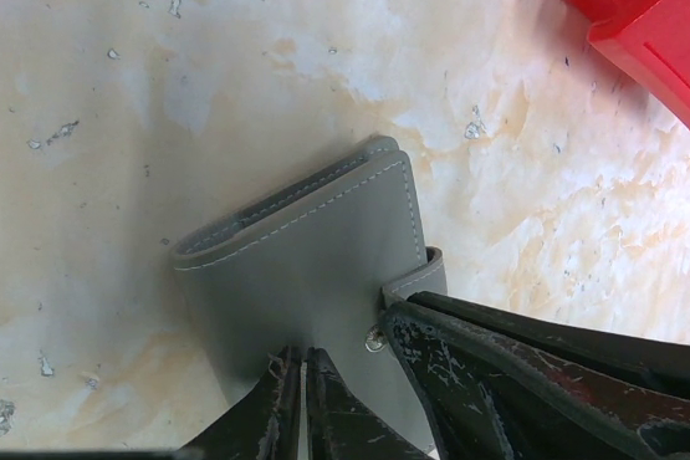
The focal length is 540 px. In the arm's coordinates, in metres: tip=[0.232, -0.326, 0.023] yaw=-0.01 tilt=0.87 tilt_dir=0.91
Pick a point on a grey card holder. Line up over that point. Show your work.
Grey card holder: at (292, 269)
Going straight down, the gripper lands at: (271, 347)
Error right in the image ≈ -0.003 m
Error up in the image ≈ 0.027 m
Image right, in the arm's axes = (cos(yaw), sin(yaw)) = (cos(-0.01), sin(-0.01)) = (1.000, -0.010)
Image up, in the arm's axes = (-sin(yaw), cos(yaw)) = (0.010, 1.000)
Move = error right × image right + error up × image up = -0.003 × (1.000, -0.010) + 0.027 × (0.010, 1.000) = (-0.003, 0.027) m
New position = tip + move = (0.232, -0.326) + (-0.003, 0.027) = (0.229, -0.299) m
Length of the move = √((-0.003)² + 0.027²) = 0.027 m
Lined up already (within 0.02 m)? 0.027 ≥ 0.02, so no
